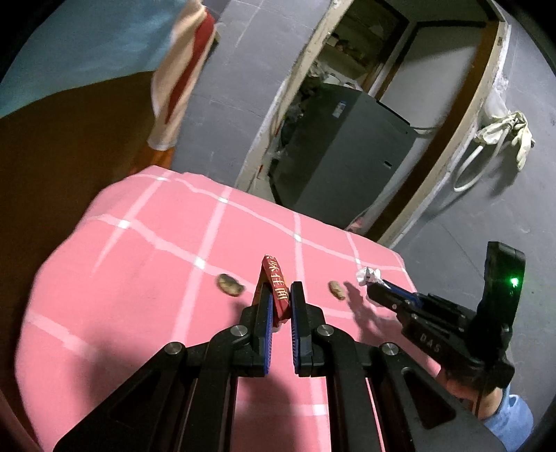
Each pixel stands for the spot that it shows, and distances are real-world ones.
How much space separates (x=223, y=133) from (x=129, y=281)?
1.693ft

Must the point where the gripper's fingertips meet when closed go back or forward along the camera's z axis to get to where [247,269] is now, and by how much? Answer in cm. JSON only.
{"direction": "forward", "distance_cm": 6.2}

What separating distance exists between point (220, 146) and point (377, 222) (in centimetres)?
81.3

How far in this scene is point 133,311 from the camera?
0.10 metres

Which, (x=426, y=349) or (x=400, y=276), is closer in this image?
(x=426, y=349)

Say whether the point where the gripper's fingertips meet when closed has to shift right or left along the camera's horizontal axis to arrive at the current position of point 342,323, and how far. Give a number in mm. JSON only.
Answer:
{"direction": "right", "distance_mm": 65}

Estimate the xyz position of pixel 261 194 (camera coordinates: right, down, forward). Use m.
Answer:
(-0.119, -0.261, 1.388)

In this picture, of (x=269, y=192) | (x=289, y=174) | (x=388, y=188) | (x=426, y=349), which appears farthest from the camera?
(x=269, y=192)

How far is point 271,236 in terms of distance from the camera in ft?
0.81

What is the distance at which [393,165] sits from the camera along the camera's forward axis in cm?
108.0

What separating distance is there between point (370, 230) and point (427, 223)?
30.8cm

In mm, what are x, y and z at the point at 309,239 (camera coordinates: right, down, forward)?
(41, 7, 291)

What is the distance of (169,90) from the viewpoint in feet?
0.76

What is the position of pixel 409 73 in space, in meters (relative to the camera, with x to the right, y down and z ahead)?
(0.998, -1.236, 1.054)

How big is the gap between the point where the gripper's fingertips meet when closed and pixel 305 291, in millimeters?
93

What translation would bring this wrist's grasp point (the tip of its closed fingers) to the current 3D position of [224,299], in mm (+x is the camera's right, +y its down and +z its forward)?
(-42, 16, 25)

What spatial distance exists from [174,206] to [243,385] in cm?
16.7

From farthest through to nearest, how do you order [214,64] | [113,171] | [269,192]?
[269,192] > [214,64] > [113,171]

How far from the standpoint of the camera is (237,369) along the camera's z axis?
0.197ft

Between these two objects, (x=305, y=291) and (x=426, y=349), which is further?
(x=305, y=291)

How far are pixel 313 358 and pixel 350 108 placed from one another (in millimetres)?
1042

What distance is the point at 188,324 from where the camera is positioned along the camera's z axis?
12.5cm

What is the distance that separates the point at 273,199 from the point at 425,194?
0.95m

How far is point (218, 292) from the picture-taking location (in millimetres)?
157

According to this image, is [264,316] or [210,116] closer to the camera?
[264,316]

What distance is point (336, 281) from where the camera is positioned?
252mm

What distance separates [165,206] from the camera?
18.2 centimetres
